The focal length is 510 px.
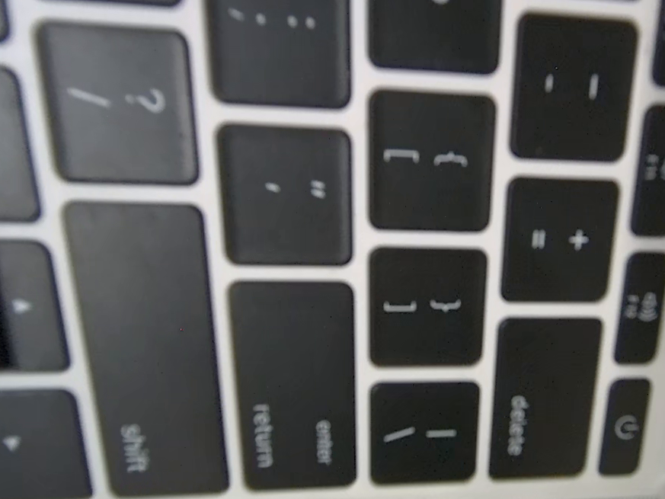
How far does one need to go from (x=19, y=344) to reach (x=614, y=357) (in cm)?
8.2

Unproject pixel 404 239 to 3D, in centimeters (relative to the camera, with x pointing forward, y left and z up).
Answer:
(7.0, -1.0, 0.1)

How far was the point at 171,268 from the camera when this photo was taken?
7.4 centimetres

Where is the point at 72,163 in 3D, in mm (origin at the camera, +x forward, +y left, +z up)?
(73, 30, 9)

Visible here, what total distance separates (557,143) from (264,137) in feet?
0.124

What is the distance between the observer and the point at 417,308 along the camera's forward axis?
71 millimetres

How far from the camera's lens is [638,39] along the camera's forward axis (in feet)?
0.198

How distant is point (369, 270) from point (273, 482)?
3.4cm

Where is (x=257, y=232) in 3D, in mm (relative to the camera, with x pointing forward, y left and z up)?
(72, 9, 2)

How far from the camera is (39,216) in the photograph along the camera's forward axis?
7.5 cm

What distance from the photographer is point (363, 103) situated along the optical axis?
0.219 feet

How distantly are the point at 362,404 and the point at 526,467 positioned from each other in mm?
28

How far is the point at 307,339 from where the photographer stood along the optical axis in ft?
0.243

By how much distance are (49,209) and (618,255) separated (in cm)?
7.4

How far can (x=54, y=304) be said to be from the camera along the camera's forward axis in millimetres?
77

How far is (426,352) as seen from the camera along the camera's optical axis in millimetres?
72

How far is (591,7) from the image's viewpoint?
2.38 inches

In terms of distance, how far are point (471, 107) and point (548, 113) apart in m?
0.010
